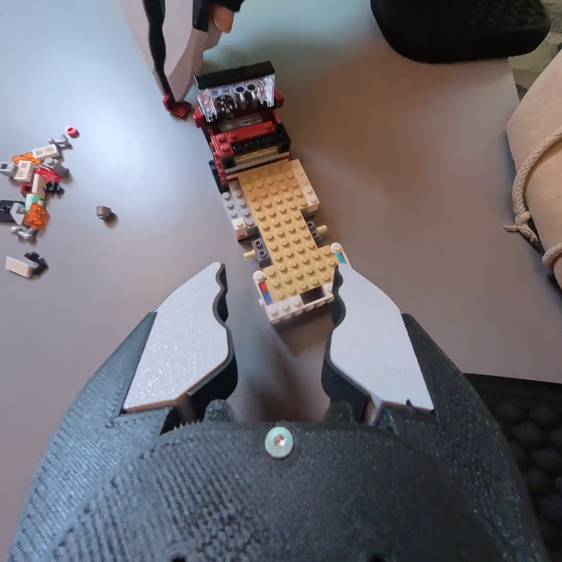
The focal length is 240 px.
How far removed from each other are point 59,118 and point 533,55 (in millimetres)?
485

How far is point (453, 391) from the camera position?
0.064 m

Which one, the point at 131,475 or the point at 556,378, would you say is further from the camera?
the point at 556,378

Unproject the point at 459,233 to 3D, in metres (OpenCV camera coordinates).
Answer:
(0.147, -0.039, 0.194)

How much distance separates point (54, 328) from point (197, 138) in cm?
17.8

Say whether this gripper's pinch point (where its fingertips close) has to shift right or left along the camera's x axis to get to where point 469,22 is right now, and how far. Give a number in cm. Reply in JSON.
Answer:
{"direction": "right", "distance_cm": 18.7}

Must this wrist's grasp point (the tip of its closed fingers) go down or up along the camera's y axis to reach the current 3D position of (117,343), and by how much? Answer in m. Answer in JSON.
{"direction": "down", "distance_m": 0.050}

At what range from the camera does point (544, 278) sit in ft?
0.615

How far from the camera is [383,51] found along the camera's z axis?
0.800ft

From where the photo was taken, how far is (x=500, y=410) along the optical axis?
142mm

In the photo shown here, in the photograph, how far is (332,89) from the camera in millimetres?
226

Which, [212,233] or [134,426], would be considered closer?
[134,426]

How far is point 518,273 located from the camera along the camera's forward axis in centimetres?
18.7

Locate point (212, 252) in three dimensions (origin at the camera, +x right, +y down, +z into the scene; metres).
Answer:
(-0.051, -0.021, 0.176)

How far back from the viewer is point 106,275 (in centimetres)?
16.7

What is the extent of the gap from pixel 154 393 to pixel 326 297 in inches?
4.30

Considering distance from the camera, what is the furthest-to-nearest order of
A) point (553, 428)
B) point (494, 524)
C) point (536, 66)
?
1. point (536, 66)
2. point (553, 428)
3. point (494, 524)

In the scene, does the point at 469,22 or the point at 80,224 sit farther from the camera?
the point at 469,22

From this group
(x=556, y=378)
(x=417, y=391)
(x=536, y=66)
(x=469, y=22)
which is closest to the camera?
(x=417, y=391)

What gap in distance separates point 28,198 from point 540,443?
369 mm

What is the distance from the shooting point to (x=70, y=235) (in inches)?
6.78

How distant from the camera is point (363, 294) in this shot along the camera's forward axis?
10.1cm

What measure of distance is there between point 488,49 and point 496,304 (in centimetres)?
26.7

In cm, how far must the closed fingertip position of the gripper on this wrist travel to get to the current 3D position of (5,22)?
35.4

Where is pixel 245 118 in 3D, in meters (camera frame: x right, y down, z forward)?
(-0.024, -0.112, 0.162)

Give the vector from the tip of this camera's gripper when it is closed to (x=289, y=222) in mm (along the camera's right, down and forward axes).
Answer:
(6, -32, 21)

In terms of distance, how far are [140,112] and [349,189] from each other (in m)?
0.193
